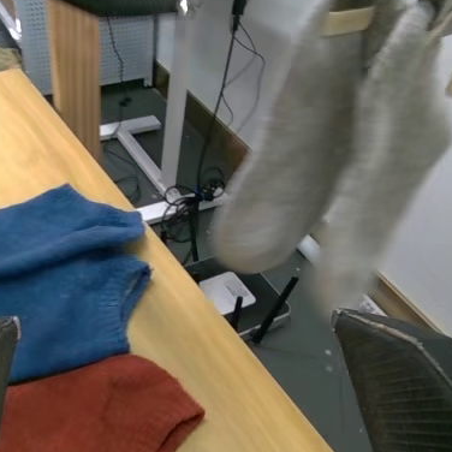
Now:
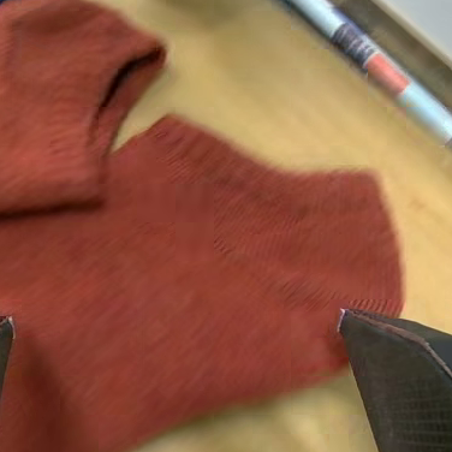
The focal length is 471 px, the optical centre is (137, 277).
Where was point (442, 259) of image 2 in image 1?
out of view
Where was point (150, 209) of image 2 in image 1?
out of view
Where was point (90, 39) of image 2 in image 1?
[159, 399]
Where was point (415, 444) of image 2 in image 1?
on the gripper
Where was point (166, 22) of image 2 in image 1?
[206, 387]
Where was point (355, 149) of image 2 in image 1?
out of view
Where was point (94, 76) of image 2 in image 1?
[158, 427]
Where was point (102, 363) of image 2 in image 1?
out of view
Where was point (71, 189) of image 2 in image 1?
out of view
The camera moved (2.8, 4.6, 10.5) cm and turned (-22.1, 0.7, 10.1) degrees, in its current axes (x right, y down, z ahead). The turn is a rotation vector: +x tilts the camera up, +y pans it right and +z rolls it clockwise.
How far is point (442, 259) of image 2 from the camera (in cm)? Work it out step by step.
In image 1: out of view, so can't triangulate
Depth ~ 14.4 cm
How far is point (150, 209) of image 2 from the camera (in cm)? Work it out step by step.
In image 1: out of view, so can't triangulate
Depth ~ 14.6 cm
